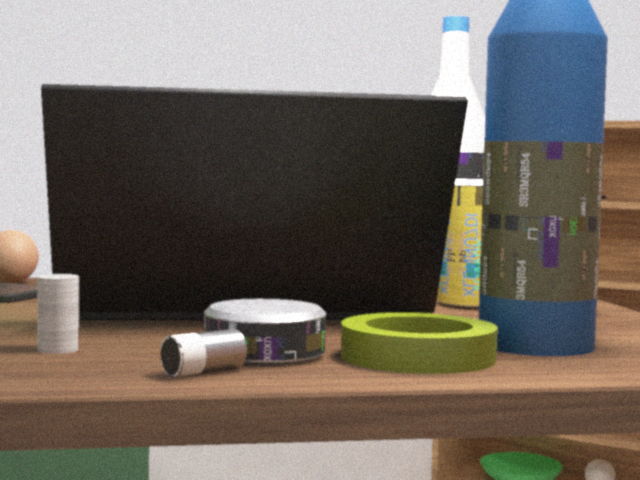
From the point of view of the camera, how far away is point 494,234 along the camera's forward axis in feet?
2.519

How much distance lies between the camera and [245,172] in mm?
821

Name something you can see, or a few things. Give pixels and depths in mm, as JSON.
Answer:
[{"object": "laptop", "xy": [248, 197], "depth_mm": 832}, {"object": "cylinder", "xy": [57, 313], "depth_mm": 724}]

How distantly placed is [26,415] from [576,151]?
415mm

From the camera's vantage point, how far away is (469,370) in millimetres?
691

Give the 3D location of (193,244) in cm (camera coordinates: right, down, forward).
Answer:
(-10.3, 0.4, 84.9)

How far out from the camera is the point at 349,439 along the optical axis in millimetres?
626

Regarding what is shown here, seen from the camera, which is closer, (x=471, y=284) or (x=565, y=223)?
(x=565, y=223)

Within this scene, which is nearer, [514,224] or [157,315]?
[514,224]

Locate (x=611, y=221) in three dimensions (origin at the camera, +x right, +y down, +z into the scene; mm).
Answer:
(664, -42, 2368)

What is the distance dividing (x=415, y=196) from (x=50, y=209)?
0.292 metres

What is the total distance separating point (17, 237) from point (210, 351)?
50.4 centimetres

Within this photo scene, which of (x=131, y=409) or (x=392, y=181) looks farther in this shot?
(x=392, y=181)

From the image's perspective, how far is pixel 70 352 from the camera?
2.399 ft

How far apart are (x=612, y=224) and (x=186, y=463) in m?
1.162

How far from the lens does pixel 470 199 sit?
968 millimetres

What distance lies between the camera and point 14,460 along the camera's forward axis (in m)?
2.317

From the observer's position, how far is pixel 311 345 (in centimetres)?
70.5
